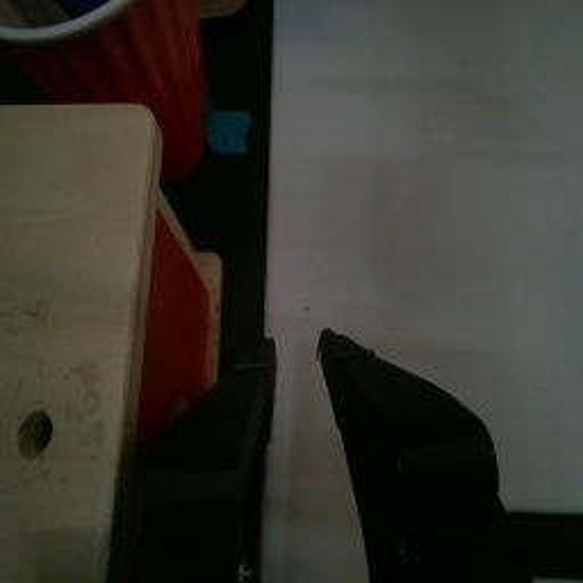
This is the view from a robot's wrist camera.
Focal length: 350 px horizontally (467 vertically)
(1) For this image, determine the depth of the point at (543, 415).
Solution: around 16.6 cm
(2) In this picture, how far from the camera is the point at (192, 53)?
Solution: around 15.6 cm
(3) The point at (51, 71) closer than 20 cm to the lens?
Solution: yes
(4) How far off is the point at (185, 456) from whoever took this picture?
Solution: around 7.2 cm
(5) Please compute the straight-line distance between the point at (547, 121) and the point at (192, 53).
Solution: around 20.1 cm
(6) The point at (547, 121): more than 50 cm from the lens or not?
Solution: no
